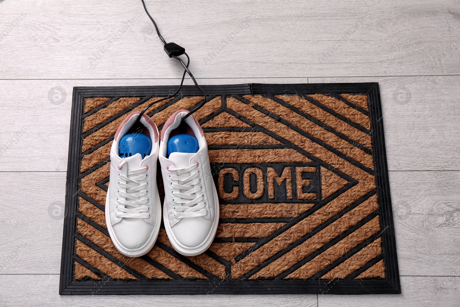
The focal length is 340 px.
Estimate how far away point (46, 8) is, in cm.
76.8
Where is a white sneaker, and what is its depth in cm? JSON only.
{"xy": [187, 191], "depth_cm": 62.4}
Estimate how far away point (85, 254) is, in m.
0.643
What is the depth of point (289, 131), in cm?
69.2
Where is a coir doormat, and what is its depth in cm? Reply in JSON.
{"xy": [262, 193], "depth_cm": 66.5}
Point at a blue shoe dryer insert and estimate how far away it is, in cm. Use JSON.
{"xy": [134, 145], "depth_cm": 62.4}
